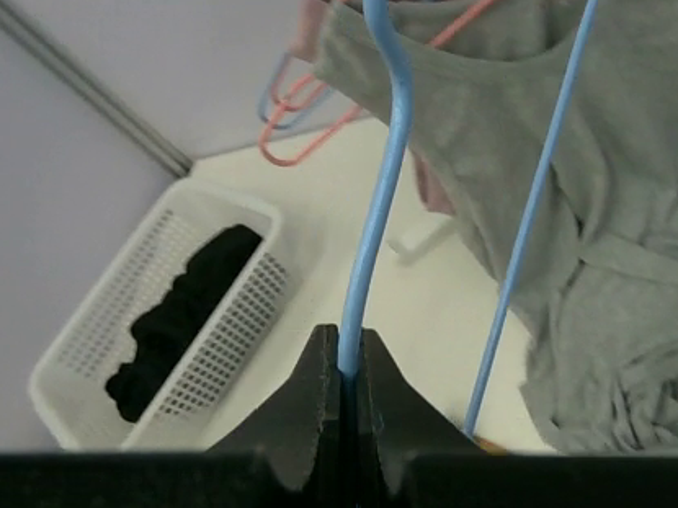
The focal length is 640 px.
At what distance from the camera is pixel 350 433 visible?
9.4cm

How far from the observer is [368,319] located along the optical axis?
707mm

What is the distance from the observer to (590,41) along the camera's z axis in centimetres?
41.7

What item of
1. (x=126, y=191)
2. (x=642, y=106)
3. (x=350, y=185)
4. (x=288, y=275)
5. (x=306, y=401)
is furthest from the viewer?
(x=126, y=191)

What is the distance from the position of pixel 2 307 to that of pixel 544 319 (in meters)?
0.717

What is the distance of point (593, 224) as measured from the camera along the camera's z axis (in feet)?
1.676

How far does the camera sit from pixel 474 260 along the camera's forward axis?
0.670 meters

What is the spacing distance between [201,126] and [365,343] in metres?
0.960

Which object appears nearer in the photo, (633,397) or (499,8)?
(499,8)

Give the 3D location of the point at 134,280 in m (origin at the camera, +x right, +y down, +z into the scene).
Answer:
(-0.279, 0.036, 0.881)

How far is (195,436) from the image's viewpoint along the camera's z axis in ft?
2.452

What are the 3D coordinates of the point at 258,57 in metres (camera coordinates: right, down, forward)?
(-0.108, -0.264, 0.866)

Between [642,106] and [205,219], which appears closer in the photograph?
[642,106]

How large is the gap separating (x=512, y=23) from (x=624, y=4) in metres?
0.075

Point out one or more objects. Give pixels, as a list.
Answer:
- bare blue hanger [386, 190]

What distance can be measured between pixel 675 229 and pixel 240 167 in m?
0.690

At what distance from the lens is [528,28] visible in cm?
41.2

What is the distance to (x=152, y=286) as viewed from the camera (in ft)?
2.934
